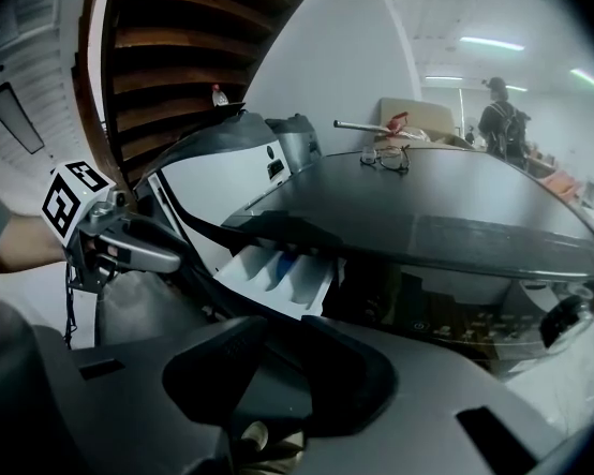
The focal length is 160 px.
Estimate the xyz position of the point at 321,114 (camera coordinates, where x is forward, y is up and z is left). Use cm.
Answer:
(121.0, 107.6, -23.0)

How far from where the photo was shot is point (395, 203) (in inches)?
7.16

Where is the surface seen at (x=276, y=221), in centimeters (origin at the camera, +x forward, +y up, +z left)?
(21.7, 2.2, 2.8)

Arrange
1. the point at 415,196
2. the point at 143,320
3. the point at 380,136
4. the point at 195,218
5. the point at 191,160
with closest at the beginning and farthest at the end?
the point at 415,196 → the point at 191,160 → the point at 195,218 → the point at 380,136 → the point at 143,320

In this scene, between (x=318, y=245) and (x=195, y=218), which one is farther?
(x=195, y=218)

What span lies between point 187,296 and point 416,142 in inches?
80.75

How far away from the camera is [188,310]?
1205 mm

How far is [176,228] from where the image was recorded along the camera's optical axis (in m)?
0.532

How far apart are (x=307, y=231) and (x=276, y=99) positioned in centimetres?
166.5

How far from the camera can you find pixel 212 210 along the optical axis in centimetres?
47.1

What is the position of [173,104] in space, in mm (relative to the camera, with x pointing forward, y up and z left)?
(814, 1033, 928)

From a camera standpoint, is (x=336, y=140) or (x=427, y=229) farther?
(x=336, y=140)

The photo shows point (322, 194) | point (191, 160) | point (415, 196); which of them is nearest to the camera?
point (415, 196)

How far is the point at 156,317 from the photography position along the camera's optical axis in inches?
44.83

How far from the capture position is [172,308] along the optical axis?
4.046ft

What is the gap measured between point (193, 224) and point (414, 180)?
0.621 meters

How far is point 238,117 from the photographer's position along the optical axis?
44.3 centimetres

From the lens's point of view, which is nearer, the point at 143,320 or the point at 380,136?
the point at 380,136

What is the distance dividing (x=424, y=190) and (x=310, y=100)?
1.480 m

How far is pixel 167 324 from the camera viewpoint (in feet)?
3.599

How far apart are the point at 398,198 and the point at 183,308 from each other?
1720 millimetres

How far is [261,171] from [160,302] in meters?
1.754

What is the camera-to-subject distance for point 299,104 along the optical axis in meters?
1.204
